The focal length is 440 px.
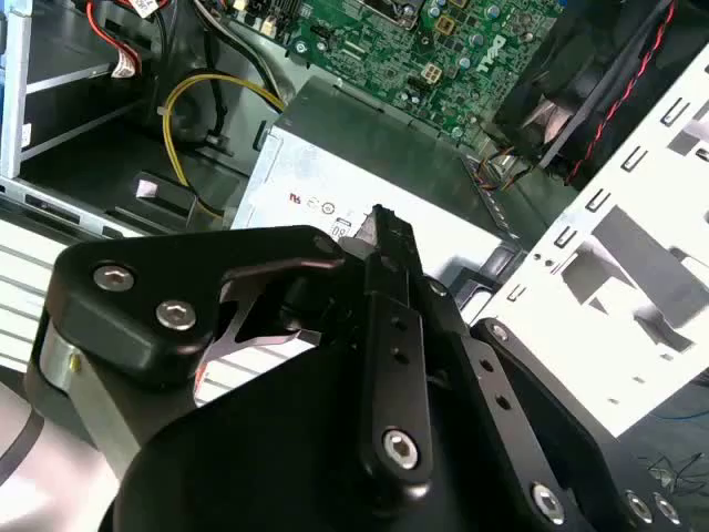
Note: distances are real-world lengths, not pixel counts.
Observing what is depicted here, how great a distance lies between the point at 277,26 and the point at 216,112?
86mm

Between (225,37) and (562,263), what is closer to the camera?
(562,263)

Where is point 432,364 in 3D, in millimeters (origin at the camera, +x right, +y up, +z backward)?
(19, -25, -107)

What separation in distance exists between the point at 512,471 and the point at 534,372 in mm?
45

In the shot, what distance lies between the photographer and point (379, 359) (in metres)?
0.082

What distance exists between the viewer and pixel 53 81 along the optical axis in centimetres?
22.3

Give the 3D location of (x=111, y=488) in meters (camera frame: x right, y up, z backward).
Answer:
(-0.237, -0.222, -0.426)

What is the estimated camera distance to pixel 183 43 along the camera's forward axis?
1.060 feet

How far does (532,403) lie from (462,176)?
0.697 feet

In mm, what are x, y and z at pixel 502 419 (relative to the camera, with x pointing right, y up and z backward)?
(27, -29, -80)

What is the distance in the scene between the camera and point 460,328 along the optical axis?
11.4 cm

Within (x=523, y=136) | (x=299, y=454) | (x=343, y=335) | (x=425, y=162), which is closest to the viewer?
(x=299, y=454)

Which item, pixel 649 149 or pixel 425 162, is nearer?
pixel 649 149

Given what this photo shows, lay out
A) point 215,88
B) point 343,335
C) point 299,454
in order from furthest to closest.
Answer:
point 215,88 > point 343,335 > point 299,454

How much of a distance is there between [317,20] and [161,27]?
4.10 inches

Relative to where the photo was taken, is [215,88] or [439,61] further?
[215,88]

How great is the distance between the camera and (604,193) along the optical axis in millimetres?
196

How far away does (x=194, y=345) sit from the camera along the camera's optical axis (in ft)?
0.239

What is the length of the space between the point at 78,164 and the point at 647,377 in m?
0.579

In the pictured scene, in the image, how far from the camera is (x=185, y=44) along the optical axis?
0.324 m

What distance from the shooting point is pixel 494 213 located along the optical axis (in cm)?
25.6

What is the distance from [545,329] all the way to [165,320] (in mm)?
450

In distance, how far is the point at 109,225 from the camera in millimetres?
223
